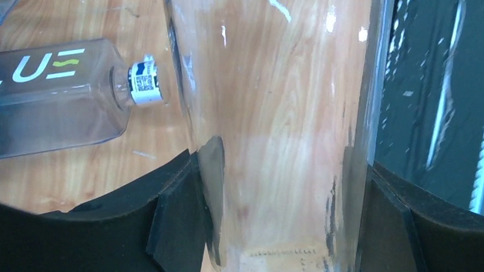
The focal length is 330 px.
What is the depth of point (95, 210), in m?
0.071
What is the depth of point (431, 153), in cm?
34.4
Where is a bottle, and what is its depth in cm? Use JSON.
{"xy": [46, 98], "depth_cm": 21.7}
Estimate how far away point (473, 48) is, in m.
0.343
